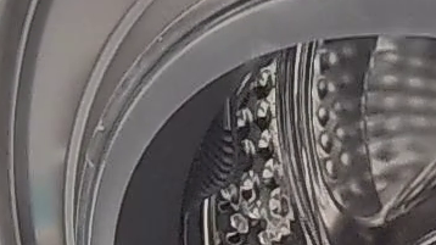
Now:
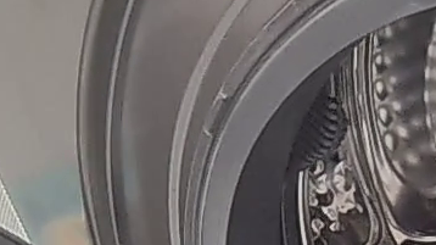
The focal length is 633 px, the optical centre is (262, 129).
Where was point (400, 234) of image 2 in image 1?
out of view
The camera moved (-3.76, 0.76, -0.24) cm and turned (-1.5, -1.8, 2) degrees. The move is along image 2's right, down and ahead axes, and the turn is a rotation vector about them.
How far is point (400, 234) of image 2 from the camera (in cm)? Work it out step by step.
Match in image 1: out of view, so can't triangulate
Depth ≈ 57.8 cm
